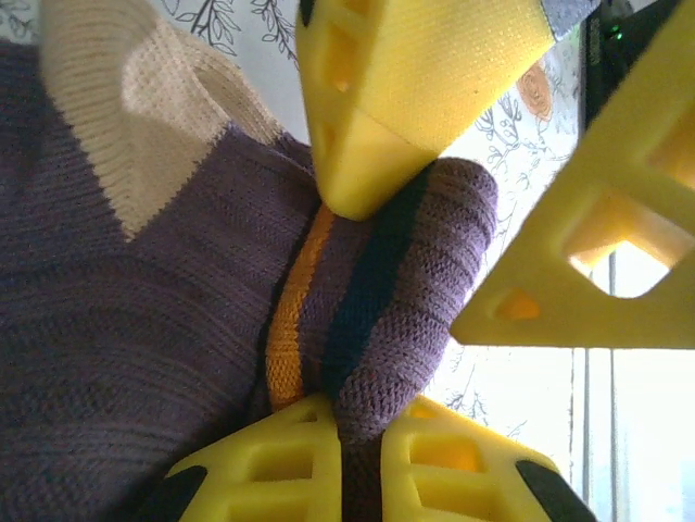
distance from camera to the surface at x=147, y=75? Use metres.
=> approximately 0.086 metres
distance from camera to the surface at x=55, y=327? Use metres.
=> approximately 0.069 metres
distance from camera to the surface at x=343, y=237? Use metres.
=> approximately 0.095 metres
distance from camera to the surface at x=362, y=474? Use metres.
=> approximately 0.071 metres
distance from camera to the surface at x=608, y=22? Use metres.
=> approximately 0.302 metres
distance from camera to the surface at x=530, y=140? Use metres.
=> approximately 0.217 metres
